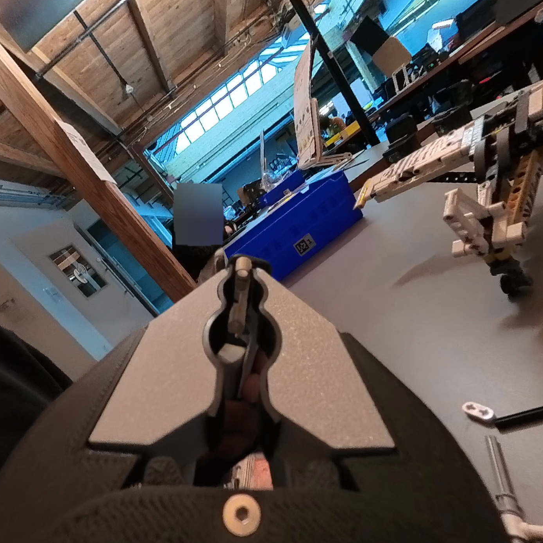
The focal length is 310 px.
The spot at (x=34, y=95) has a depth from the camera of 70.6 inches.
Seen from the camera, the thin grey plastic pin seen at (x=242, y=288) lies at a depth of 5.5 inches.
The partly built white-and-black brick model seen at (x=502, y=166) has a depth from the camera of 10.5 inches.
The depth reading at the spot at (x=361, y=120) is 69.4 inches.
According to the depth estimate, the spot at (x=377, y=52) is 107.5 inches from the camera.
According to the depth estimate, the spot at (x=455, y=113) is 28.7 inches from the camera.
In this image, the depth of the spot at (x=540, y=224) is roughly 11.9 inches.
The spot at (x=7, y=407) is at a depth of 9.6 inches.
